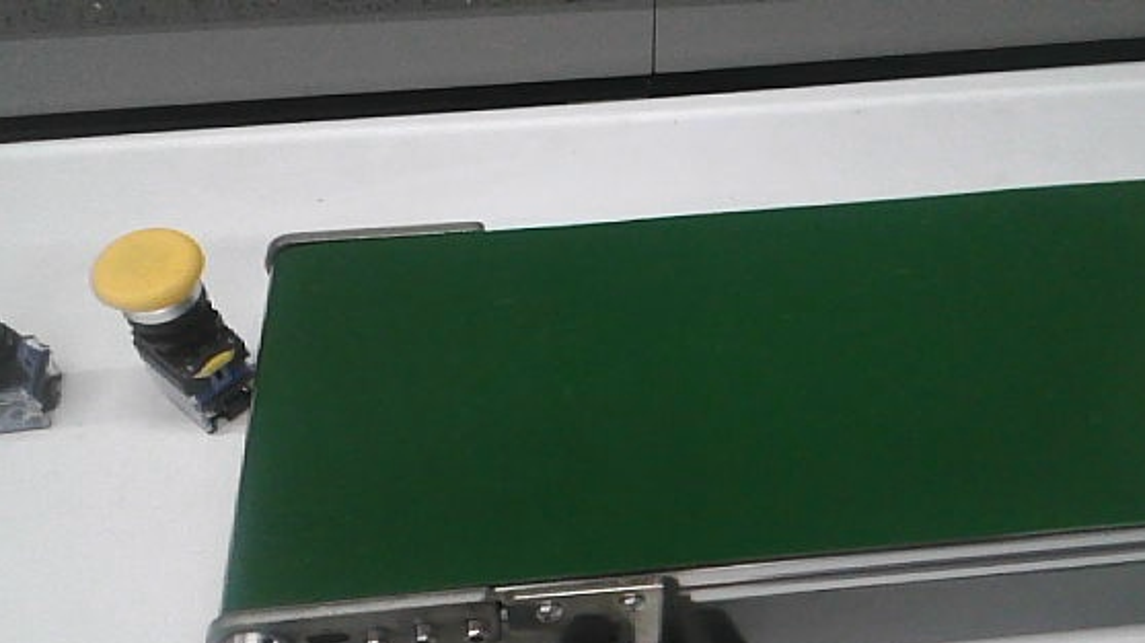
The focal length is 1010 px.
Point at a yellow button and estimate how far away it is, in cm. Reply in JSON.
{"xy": [151, 268], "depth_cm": 36.0}
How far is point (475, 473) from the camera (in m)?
0.32
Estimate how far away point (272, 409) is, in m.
0.33
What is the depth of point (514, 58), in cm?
51.8
